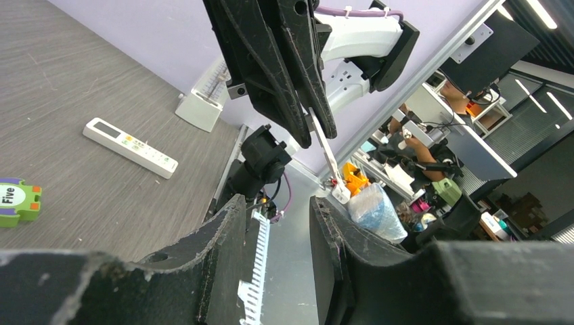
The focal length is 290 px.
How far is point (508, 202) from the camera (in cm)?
415.2
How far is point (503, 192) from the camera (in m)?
4.25
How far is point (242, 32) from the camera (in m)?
0.17
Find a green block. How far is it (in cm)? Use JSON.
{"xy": [20, 196], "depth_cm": 31.8}
